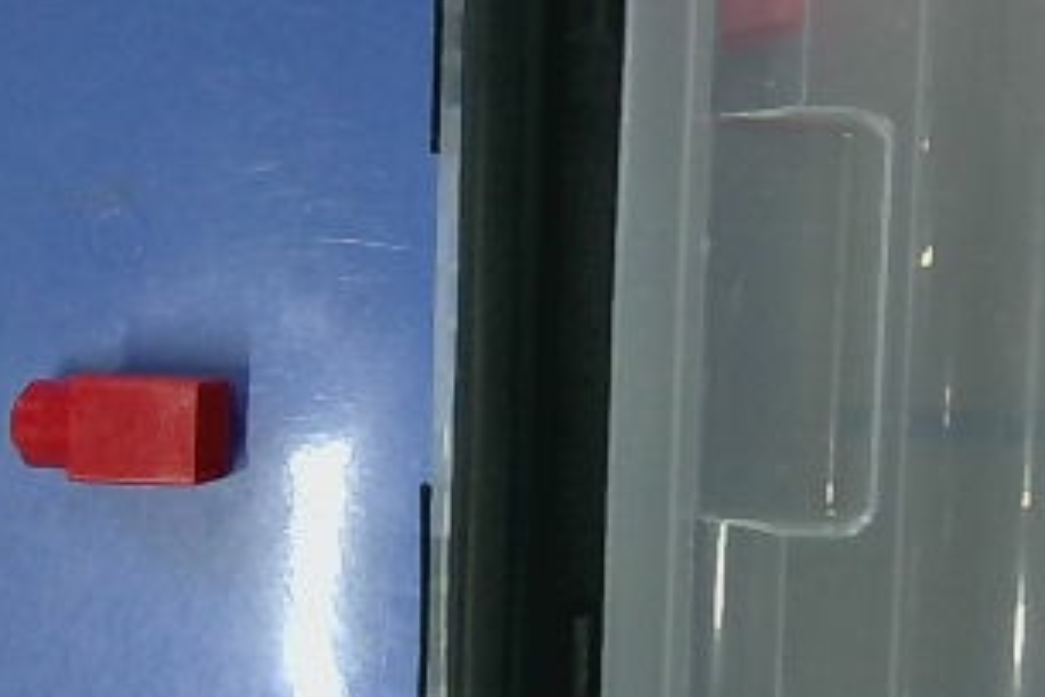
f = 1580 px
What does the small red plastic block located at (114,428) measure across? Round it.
~3 cm
